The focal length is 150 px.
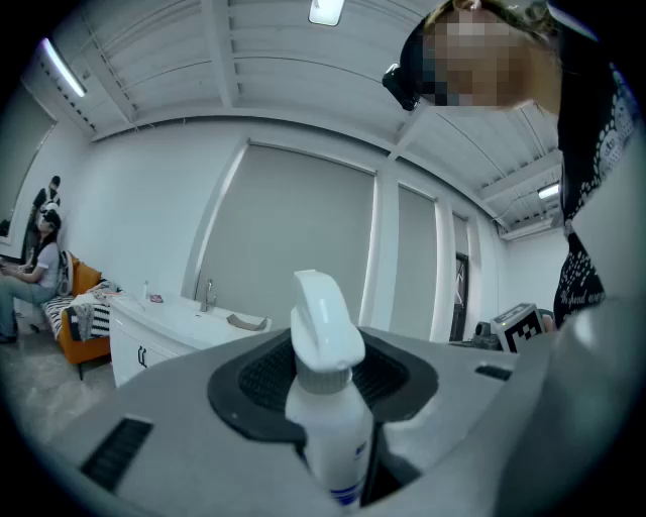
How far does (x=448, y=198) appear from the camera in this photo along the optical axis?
1823mm

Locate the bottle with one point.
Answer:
[328, 405]

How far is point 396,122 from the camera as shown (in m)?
1.335

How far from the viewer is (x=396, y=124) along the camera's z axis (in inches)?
53.49

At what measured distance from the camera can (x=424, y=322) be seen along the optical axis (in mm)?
1580

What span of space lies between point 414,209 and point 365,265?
1.103 meters

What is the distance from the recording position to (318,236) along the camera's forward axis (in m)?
1.460

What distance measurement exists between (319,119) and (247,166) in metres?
0.928

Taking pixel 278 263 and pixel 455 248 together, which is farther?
pixel 455 248

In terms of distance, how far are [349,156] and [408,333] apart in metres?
2.188

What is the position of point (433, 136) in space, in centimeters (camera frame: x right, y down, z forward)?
(134.2, -146.9, 131.5)

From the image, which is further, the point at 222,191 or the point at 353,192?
the point at 353,192

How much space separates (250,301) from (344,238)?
1063 millimetres

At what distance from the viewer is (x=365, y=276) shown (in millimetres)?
1504

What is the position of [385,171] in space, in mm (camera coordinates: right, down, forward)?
(742, -1034, 1607)

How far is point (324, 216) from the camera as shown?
150.8 centimetres

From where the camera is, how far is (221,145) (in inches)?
47.16
